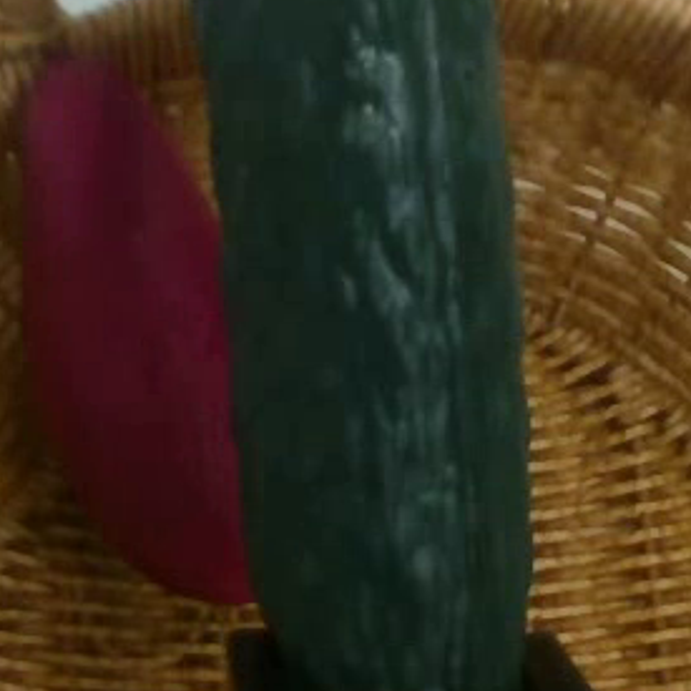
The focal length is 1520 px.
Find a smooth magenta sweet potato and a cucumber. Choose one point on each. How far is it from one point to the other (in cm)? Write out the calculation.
Smooth magenta sweet potato: at (124, 330), depth ≈ 25.7 cm
Cucumber: at (370, 342), depth ≈ 14.7 cm
Gap in the image plane ≈ 2.7 cm
Depth gap = 25.7 − 14.7 = 11.0 cm
Total distance = √(gap in the image plane² + depth gap²) = √(2.7² + 11.0²) = 11.3 cm
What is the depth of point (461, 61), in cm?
14.9
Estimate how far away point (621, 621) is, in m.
0.308
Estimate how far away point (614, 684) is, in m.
0.306
